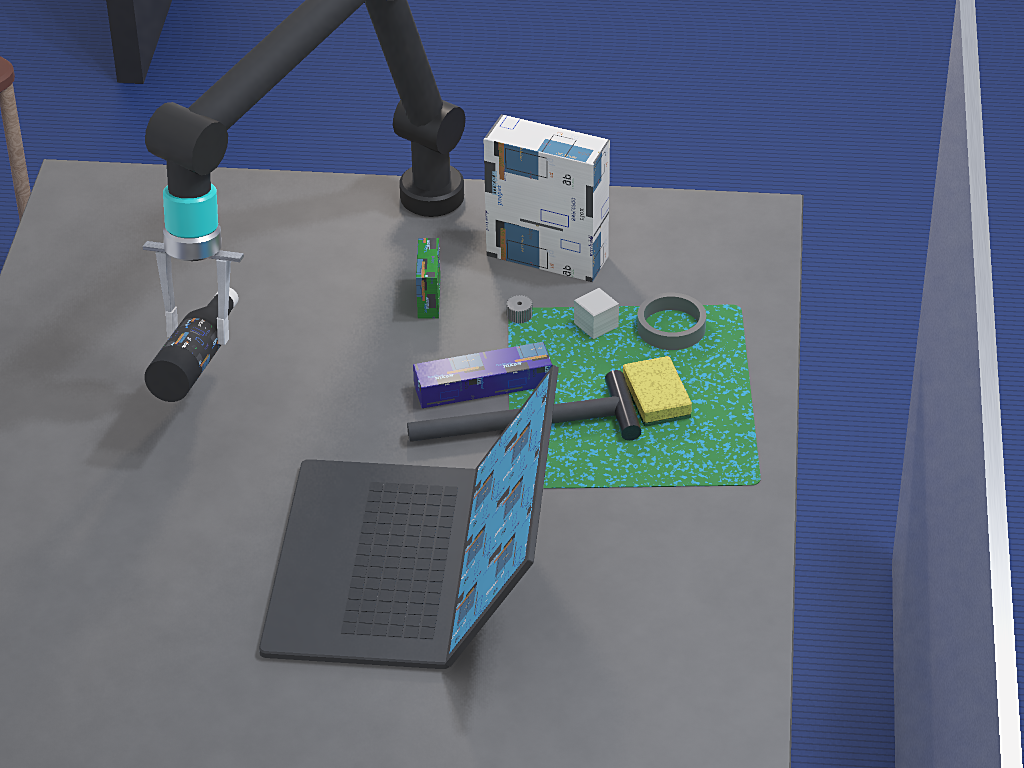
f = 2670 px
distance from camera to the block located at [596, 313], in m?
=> 3.58 metres
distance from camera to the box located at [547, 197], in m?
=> 3.64 metres
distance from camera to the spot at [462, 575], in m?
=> 3.25 metres
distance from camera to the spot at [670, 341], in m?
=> 3.58 metres
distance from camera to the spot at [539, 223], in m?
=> 3.67 metres
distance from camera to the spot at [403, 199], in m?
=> 3.82 metres
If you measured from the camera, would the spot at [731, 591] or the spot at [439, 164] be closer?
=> the spot at [731, 591]
